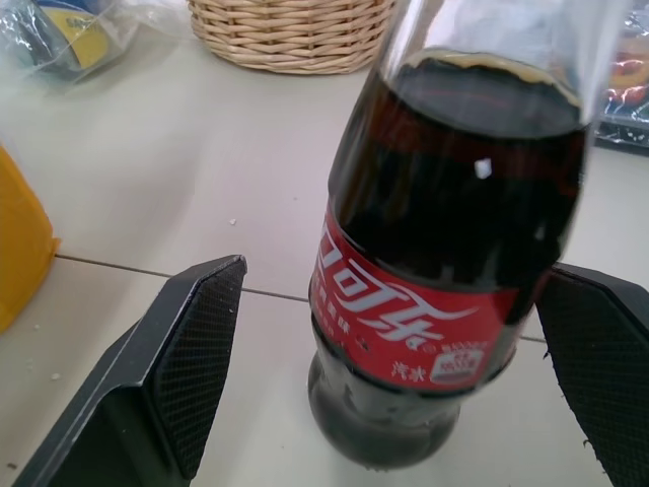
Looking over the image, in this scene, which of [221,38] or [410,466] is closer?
[410,466]

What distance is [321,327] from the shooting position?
9.4 centimetres

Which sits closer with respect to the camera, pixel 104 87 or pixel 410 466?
pixel 410 466

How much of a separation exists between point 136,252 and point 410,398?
17.4 cm

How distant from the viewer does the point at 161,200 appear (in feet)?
0.78

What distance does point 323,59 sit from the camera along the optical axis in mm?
342

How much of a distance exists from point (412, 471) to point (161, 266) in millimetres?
149

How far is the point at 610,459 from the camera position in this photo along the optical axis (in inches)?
2.71

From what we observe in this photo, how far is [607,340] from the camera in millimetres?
70

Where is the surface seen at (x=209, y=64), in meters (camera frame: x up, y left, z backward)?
(0.161, 0.099, -0.355)

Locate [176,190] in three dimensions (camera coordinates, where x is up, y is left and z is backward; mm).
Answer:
(32, 87, -242)

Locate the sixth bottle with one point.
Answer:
[456,232]

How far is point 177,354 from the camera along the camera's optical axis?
6.4 cm

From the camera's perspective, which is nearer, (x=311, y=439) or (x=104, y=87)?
(x=311, y=439)

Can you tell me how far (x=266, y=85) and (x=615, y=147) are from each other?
282 millimetres

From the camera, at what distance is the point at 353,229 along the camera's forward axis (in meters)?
0.07

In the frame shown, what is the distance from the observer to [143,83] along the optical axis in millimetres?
325

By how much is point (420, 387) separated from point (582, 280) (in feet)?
0.13
